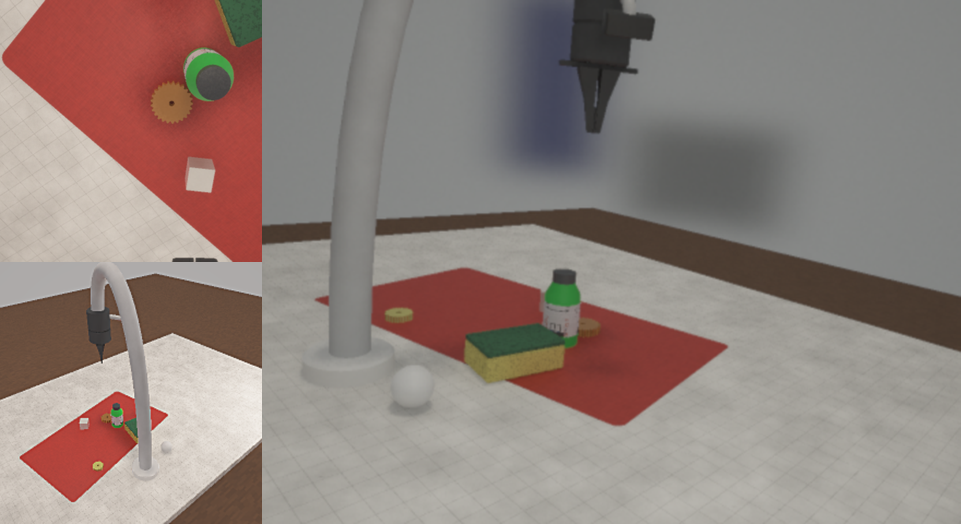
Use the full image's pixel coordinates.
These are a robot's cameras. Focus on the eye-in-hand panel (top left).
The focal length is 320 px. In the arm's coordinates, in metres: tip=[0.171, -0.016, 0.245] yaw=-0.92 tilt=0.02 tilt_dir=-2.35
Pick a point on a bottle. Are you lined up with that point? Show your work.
Bottle: at (207, 74)
Where the gripper would land: (178, 102)
Offset right in the image ≈ 0.023 m
Offset up in the image ≈ 0.047 m
Image right, in the arm's axes = (cos(yaw), sin(yaw)) = (cos(-0.92), sin(-0.92)) = (0.606, -0.796)
Image up, in the arm's axes = (-sin(yaw), cos(yaw)) = (0.796, 0.606)
Move = offset right × image right + offset up × image up = 0.023 × (0.606, -0.796) + 0.047 × (0.796, 0.606) = (0.051, 0.010) m
New position = tip + move = (0.171, -0.016) + (0.051, 0.010) = (0.222, -0.006) m
Length of the move = √(0.051² + 0.010²) = 0.052 m
Lined up (within 0.02 m)? 0.052 ≥ 0.02, so no
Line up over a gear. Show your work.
Gear: at (169, 95)
Where the gripper would land: (178, 102)
Offset right in the image ≈ -0.011 m
Offset up in the image ≈ 0.008 m
Image right, in the arm's axes = (cos(yaw), sin(yaw)) = (cos(-0.92), sin(-0.92)) = (0.606, -0.796)
Image up, in the arm's axes = (-sin(yaw), cos(yaw)) = (0.796, 0.606)
Move = offset right × image right + offset up × image up = -0.011 × (0.606, -0.796) + 0.008 × (0.796, 0.606) = (0.000, 0.014) m
New position = tip + move = (0.171, -0.016) + (0.000, 0.014) = (0.171, -0.002) m
Length of the move = √(0.000² + 0.014²) = 0.014 m
Lined up to begin with (within 0.02 m)? 0.014 < 0.02, so yes
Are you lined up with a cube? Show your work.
Cube: at (199, 174)
Where the gripper would land: (178, 102)
Offset right in the image ≈ 0.026 m
Offset up in the image ≈ -0.084 m
Image right, in the arm's axes = (cos(yaw), sin(yaw)) = (cos(-0.92), sin(-0.92)) = (0.606, -0.796)
Image up, in the arm's axes = (-sin(yaw), cos(yaw)) = (0.796, 0.606)
Move = offset right × image right + offset up × image up = 0.026 × (0.606, -0.796) + (-0.084) × (0.796, 0.606) = (-0.051, -0.072) m
New position = tip + move = (0.171, -0.016) + (-0.051, -0.072) = (0.120, -0.088) m
Length of the move = √((-0.051)² + (-0.072)²) = 0.088 m
Lined up (within 0.02 m)? 0.088 ≥ 0.02, so no
